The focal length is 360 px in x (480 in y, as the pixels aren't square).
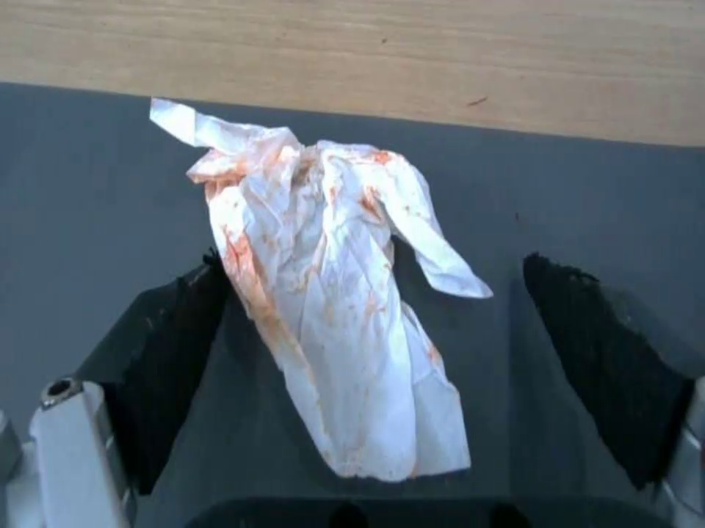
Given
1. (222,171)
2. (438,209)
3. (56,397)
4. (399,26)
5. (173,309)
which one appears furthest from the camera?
(399,26)

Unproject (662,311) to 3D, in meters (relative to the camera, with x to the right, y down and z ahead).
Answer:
(0.109, 0.013, 0.124)

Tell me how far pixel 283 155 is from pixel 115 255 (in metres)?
0.068

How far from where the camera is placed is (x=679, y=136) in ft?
0.561

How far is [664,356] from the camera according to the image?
0.074 m

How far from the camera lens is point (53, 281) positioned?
0.407 feet

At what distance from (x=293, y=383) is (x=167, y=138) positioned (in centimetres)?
10.3

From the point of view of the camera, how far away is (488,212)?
0.460ft

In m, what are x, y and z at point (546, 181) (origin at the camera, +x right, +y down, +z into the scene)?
(0.081, -0.025, 0.149)

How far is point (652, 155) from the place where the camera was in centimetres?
15.8

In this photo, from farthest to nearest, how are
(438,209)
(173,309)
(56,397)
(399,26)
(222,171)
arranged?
1. (399,26)
2. (438,209)
3. (222,171)
4. (173,309)
5. (56,397)

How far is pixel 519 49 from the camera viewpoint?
0.197m

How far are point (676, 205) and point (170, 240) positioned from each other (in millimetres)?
202

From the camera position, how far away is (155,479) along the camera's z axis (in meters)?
0.079

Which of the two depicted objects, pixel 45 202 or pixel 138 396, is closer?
pixel 138 396

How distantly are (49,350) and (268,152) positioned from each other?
0.086 metres

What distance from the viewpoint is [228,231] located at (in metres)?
0.102

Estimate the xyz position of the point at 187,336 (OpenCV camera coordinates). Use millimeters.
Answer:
(-44, 15, 95)

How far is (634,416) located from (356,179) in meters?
0.084

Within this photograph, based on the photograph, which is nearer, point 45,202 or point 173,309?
point 173,309

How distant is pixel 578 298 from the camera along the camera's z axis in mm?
97

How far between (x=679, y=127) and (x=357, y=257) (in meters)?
0.180

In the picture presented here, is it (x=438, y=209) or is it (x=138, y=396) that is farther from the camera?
(x=438, y=209)
